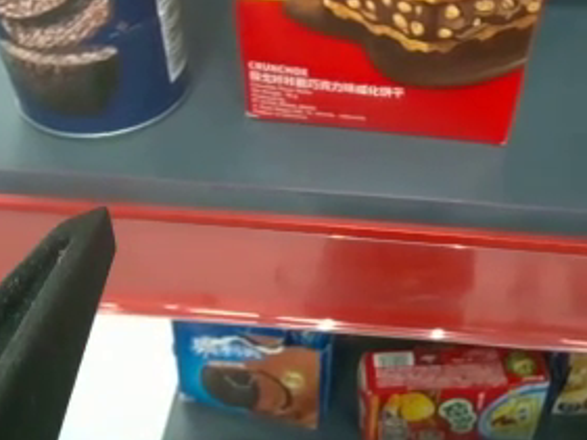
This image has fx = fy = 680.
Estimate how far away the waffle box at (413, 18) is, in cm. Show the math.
Physical size ≈ 9.3 cm
Endpoints: (237, 18), (537, 18)
Apparent size = 537 - 237 = 300 px
Distance = focal length * physical size / apparent size = 680 * 9.3 / 300 = 21.1 cm
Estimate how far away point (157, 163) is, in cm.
22.9
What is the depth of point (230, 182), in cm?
22.3
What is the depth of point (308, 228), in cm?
21.7
